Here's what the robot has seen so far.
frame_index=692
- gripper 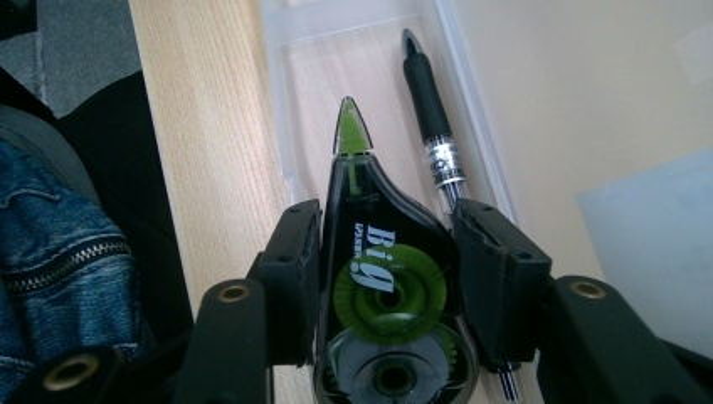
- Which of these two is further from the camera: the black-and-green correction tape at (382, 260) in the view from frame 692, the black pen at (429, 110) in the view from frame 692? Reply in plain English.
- Probably the black pen.
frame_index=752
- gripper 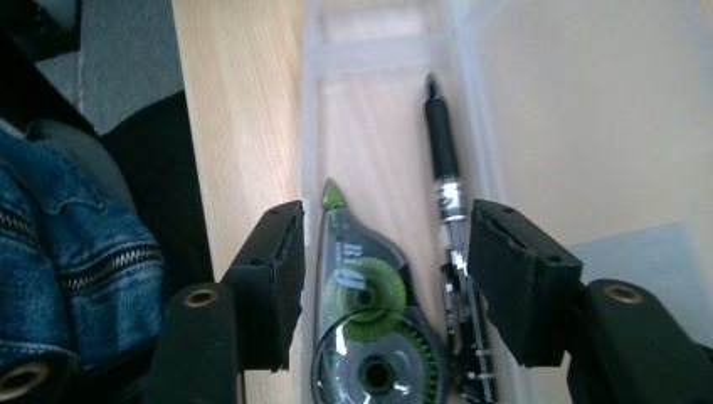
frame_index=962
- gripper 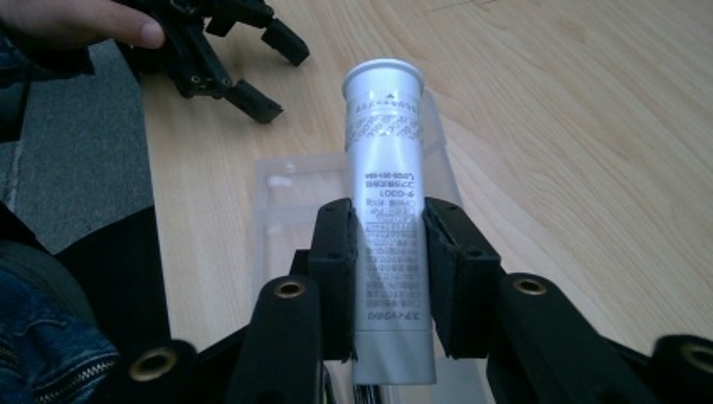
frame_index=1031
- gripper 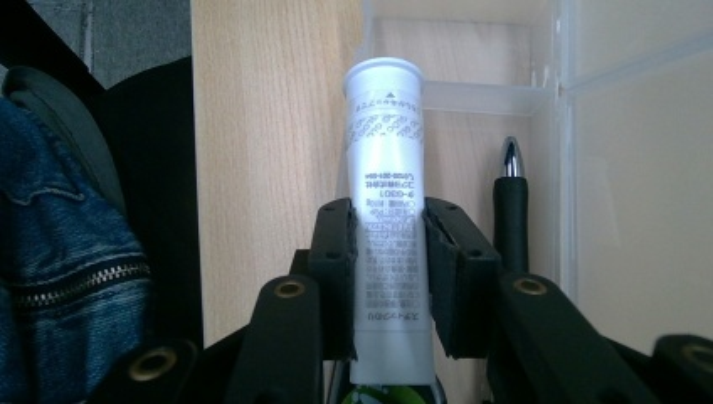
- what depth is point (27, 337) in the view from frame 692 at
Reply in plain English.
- It's roughly 16.0 cm from the lens.
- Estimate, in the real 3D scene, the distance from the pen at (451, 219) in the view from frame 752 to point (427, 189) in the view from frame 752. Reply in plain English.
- Somewhere around 1.9 cm.
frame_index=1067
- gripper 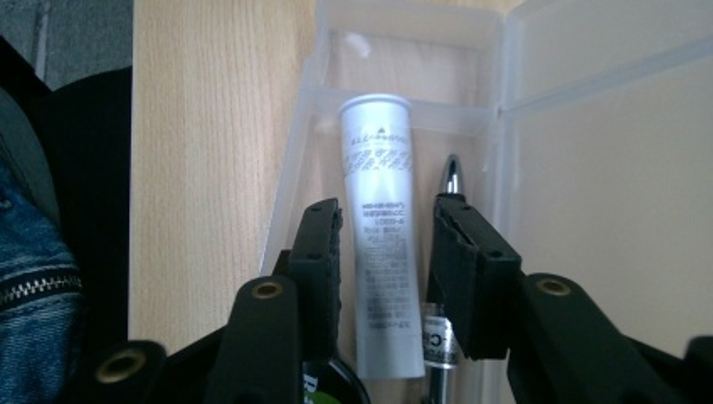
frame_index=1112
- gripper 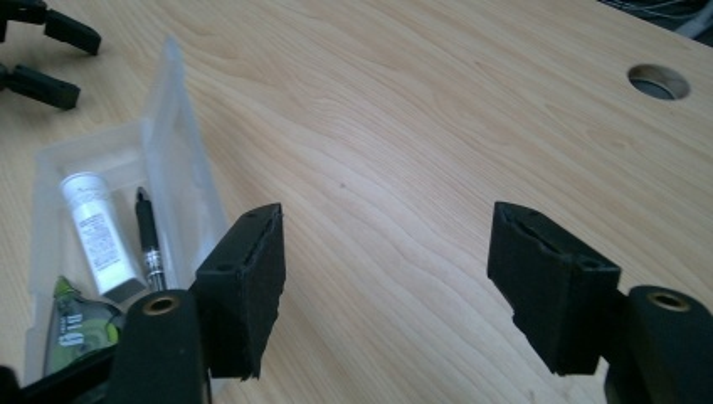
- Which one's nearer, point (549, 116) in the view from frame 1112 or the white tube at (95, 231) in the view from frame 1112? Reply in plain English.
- Pretty sure it's the white tube at (95, 231) in the view from frame 1112.
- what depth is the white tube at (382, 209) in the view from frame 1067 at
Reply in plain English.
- About 11.3 cm.
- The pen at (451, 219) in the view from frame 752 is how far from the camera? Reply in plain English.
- Approximately 15.1 cm.
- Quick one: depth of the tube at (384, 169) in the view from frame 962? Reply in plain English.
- 8.3 cm.
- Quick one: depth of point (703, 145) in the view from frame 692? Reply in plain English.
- Roughly 14.2 cm.
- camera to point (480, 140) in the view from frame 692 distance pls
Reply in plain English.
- That's 15.0 cm.
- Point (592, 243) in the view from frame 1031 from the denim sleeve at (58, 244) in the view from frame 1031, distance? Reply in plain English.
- Just about 23.1 cm.
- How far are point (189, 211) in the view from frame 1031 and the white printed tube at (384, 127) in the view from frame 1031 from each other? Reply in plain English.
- Best guess: 17.2 cm.
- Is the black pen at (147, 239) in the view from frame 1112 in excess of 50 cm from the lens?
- no
